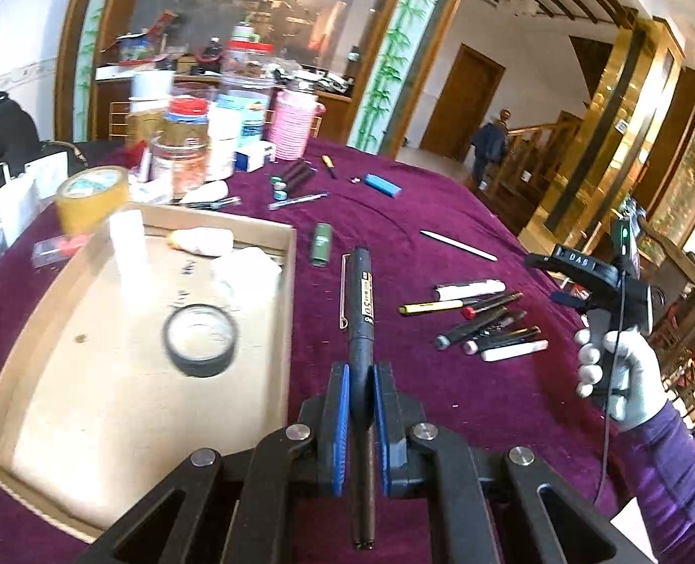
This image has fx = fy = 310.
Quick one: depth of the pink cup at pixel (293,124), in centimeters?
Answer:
About 53.1cm
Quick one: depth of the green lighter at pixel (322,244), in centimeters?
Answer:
About 36.7cm
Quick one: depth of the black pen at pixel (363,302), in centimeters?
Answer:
About 14.5cm
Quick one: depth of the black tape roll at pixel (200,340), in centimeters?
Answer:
About 22.2cm
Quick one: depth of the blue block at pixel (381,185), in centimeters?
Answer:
About 58.9cm
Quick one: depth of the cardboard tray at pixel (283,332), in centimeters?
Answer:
About 21.3cm
